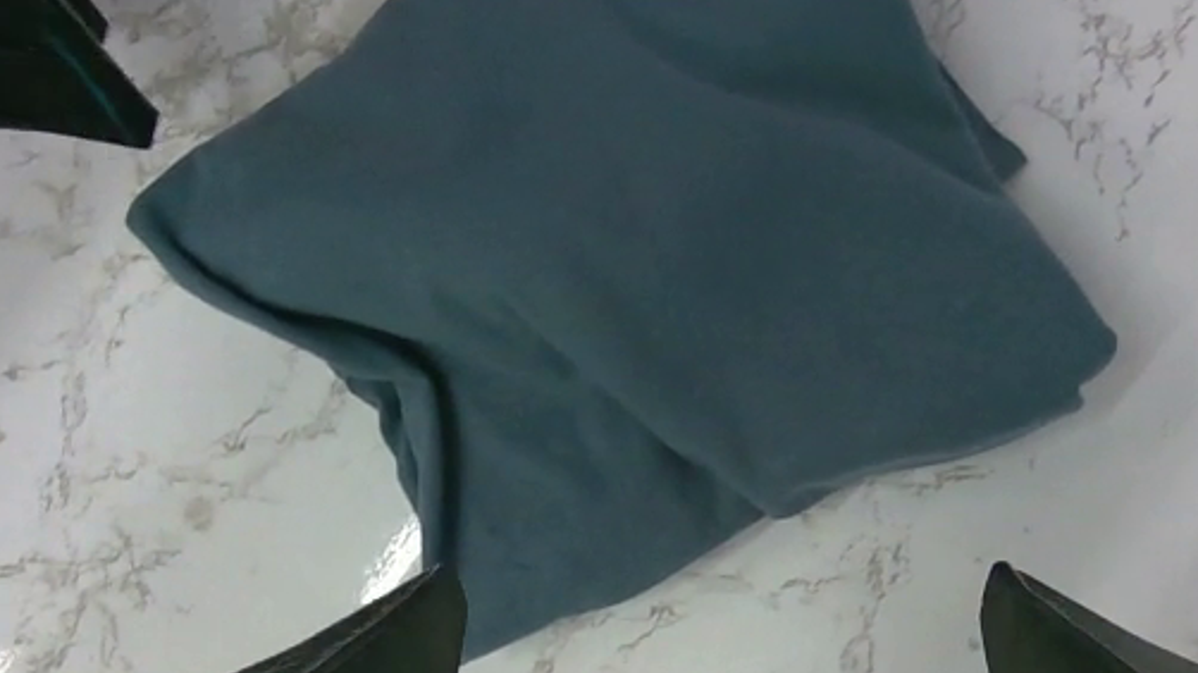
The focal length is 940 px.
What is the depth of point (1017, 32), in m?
0.300
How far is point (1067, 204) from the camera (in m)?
0.301
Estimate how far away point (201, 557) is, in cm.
35.2
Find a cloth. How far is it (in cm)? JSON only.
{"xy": [635, 213], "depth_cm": 26.1}
